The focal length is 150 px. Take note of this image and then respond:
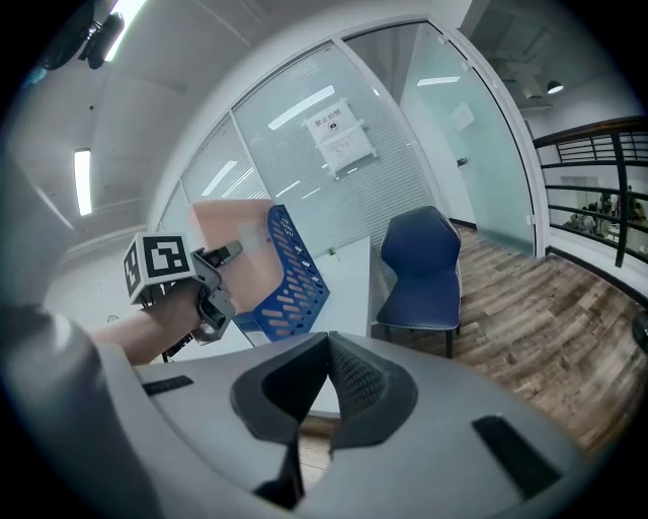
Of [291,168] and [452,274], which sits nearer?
[452,274]

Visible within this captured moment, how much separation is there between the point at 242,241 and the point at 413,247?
81.4 cm

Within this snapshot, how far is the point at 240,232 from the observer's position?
0.288 m

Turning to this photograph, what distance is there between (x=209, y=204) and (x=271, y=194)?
0.997 m

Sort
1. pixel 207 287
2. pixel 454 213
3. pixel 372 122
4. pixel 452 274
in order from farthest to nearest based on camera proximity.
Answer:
pixel 454 213
pixel 372 122
pixel 452 274
pixel 207 287

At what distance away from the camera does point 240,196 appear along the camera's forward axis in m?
1.206

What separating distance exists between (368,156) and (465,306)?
48.89 inches

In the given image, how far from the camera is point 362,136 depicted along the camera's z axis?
832 millimetres

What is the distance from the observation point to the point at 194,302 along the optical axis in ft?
0.530

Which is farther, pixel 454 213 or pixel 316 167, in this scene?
pixel 454 213

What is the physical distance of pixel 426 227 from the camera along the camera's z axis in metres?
0.718

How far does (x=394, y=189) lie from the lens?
913 mm

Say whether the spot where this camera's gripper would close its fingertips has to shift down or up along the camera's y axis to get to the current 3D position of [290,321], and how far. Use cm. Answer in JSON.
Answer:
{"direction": "down", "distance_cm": 7.6}

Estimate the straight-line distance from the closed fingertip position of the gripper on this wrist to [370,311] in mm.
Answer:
237

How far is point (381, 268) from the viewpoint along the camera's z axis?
1.067 m

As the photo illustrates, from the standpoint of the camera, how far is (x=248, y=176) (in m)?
1.126

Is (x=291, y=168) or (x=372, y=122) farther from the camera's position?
(x=291, y=168)

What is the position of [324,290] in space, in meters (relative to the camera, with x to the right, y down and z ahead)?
(-0.013, 0.099, 0.451)

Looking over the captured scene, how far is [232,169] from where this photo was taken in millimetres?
1143

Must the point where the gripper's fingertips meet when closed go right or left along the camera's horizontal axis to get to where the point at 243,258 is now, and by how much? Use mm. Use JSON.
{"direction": "left", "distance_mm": 158}

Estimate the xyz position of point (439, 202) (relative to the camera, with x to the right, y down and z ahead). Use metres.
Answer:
(0.727, -0.360, 0.843)

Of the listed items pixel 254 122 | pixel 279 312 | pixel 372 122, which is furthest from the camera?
pixel 254 122

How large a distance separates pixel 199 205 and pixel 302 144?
3.332 feet

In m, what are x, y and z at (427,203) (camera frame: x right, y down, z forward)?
(0.655, -0.358, 0.882)

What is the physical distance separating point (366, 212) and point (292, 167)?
63.6 cm

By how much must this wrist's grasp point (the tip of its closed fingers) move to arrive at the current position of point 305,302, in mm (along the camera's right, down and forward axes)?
(-48, 54, 244)

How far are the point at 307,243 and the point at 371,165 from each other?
72.8 centimetres
